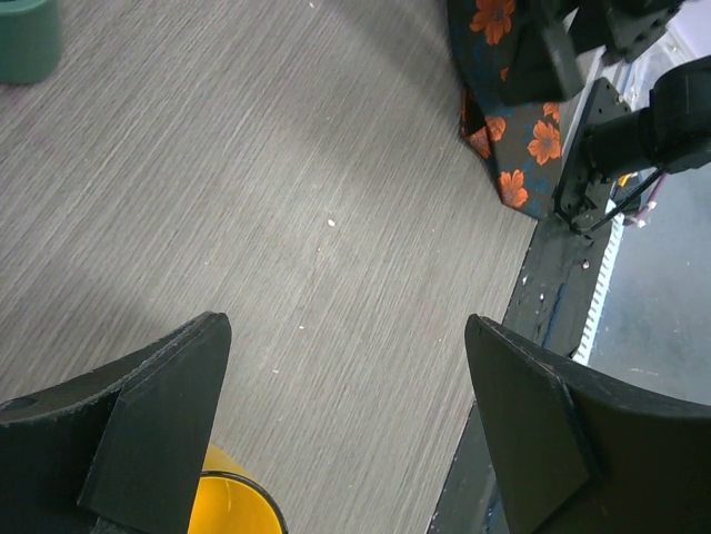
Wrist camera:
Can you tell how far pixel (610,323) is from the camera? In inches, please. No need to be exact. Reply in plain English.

Pixel (610,323) lies at roughly 19in from the camera.

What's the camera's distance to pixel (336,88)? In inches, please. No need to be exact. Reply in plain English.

In camera coordinates, pixel (336,88) has a depth of 13in.

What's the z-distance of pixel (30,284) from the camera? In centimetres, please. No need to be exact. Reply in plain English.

The range from the camera to pixel (30,284) is 23cm.

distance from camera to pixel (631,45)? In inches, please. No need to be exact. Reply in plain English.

Pixel (631,45) sits 12in from the camera.

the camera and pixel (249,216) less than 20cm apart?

No

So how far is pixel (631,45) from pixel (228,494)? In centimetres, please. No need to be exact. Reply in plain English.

The Euclidean distance from pixel (631,45) to pixel (228,494) measures 39cm.

